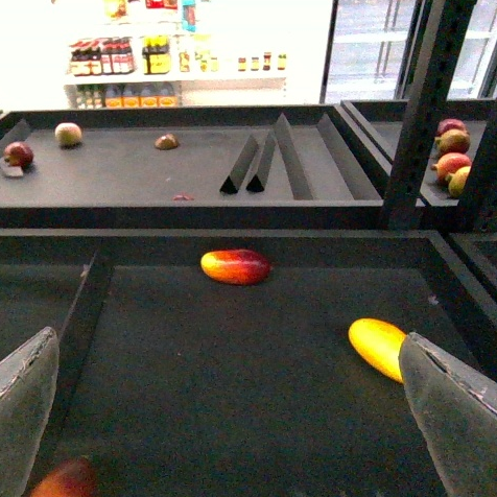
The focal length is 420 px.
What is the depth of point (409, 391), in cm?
9.5
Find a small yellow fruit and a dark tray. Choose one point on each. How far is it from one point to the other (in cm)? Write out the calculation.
Small yellow fruit: pixel (376, 338), depth ≈ 58.3 cm
Dark tray: pixel (202, 387), depth ≈ 58.0 cm
Difference in the image plane ≈ 25.5 cm
Depth difference = 58.3 − 58.0 = 0.3 cm
Straight-line distance = √(difference in the image plane² + depth difference²) = √(25.5² + 0.3²) = 25.5 cm
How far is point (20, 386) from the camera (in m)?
0.079
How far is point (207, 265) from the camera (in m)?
0.762
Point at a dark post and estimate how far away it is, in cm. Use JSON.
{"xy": [450, 13], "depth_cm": 57.8}
